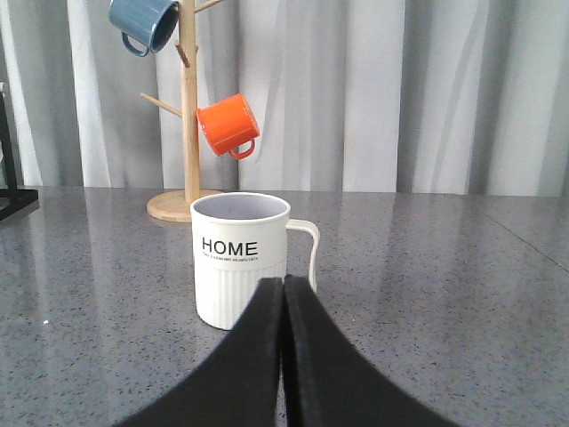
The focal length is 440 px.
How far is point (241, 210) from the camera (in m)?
0.405
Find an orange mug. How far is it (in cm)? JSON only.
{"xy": [228, 122], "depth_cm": 59.5}
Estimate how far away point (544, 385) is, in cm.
30.3
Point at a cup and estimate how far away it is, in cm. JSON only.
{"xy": [148, 21], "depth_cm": 56.5}
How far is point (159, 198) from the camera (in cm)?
66.5
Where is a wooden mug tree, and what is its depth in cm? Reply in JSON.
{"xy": [169, 206], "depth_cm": 62.8}
